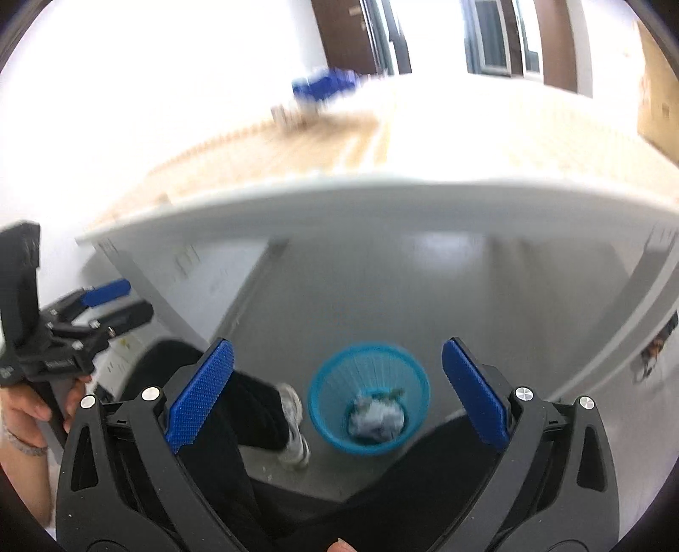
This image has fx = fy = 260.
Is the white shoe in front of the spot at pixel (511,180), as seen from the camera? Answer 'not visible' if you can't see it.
No
